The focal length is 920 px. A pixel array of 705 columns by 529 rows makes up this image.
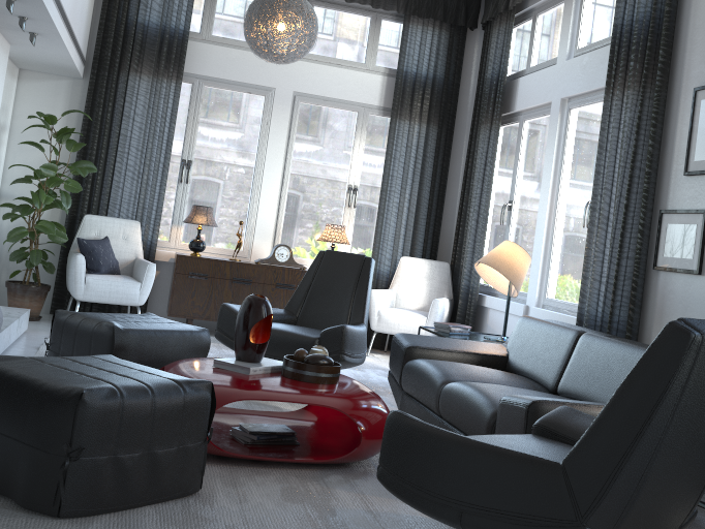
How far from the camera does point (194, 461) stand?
3039 millimetres

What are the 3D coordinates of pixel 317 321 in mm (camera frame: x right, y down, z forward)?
(-206, 340, 5552)

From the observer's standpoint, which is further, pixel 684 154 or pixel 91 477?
pixel 684 154

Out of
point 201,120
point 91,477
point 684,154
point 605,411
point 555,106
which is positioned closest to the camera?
point 605,411

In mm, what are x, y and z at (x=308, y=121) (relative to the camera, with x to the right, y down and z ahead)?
(-376, -1227, 7797)

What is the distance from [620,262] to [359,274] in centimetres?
154

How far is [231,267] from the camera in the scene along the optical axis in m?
7.21

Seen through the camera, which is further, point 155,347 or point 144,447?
point 155,347

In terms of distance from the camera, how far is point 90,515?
2744 millimetres

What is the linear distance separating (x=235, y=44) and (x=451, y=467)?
5.86 m

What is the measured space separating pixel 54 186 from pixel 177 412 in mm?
4090

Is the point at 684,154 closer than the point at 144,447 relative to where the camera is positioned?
No

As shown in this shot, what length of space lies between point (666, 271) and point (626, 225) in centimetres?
37

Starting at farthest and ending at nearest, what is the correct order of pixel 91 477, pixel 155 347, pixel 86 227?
pixel 86 227 > pixel 155 347 > pixel 91 477

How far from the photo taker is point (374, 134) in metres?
7.93

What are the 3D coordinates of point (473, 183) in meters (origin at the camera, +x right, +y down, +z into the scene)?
(1.02, -0.68, 7.61)

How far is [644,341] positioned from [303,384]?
216 cm

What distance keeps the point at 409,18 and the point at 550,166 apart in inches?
86.8

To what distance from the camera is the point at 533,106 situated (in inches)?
270

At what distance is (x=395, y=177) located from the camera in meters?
7.81

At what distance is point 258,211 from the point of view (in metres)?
7.73

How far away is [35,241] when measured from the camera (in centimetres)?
677

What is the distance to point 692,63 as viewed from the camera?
476 centimetres
